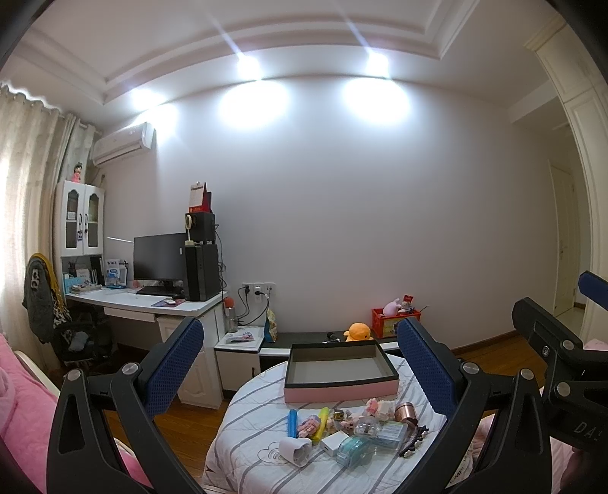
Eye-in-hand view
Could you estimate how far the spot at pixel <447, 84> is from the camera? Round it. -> About 1.5 m
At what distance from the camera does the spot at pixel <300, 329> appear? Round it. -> About 1.7 m
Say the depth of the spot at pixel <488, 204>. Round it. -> About 1.6 m
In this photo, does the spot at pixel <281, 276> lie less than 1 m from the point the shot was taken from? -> No
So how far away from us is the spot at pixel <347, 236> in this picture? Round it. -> About 1.7 m
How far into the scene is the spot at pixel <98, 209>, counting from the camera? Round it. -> About 1.7 m
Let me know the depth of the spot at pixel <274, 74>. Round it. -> About 1.6 m
